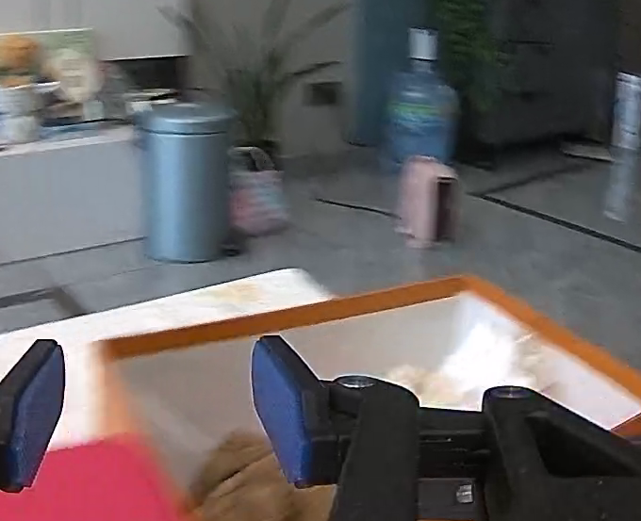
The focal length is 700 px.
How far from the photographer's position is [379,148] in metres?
2.822

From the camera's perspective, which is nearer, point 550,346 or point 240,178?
point 550,346

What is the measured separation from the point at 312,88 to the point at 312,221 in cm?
59.7

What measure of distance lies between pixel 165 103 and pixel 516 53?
1.593 m

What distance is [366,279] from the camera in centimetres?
183.4

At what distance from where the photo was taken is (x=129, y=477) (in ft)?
0.933

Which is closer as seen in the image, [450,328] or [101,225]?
[450,328]

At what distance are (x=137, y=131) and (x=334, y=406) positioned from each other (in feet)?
6.091

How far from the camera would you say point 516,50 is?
277.5 cm

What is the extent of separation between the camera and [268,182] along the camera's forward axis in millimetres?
2033

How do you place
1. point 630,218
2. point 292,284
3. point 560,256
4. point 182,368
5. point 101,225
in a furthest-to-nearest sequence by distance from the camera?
point 630,218 > point 560,256 > point 101,225 > point 292,284 > point 182,368

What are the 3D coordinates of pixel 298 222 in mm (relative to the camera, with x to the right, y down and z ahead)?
(-68, -116, 2188)

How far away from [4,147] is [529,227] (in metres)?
1.636

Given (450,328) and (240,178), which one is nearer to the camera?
(450,328)

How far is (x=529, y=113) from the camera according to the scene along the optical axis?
117.20 inches

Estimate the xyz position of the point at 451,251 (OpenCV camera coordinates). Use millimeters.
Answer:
(384, -23, 2049)

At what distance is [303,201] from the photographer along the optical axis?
7.780 ft

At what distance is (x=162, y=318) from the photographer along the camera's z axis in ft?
2.223

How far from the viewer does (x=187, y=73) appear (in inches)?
84.93

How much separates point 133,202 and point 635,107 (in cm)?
274.5

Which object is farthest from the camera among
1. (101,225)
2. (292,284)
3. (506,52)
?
(506,52)

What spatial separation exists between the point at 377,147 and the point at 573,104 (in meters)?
1.130

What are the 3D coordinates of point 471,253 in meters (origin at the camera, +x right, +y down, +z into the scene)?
(0.445, -0.013, 2.042)
